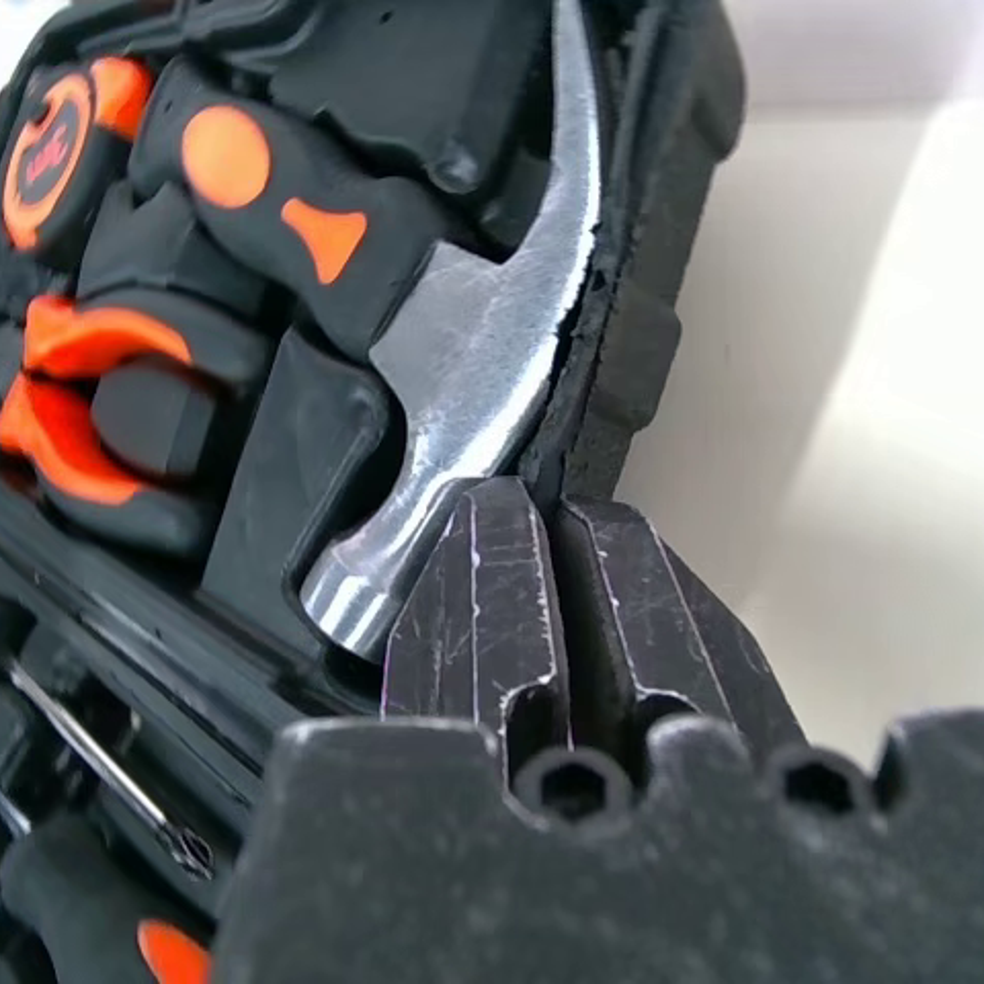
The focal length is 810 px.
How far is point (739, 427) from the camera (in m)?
0.13
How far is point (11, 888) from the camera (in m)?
0.15
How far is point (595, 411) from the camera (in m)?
0.10
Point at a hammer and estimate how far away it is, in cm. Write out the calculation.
Location: (454, 390)
Edge pixels: (322, 629), (598, 109)
Size in pixels = sqrt((598 - 322)^2 + (629 - 109)^2) = 589 px
Real size: about 8.2 cm
Depth = focal length * real size / size in pixels = 810 * 8.2 / 589 = 11.3 cm
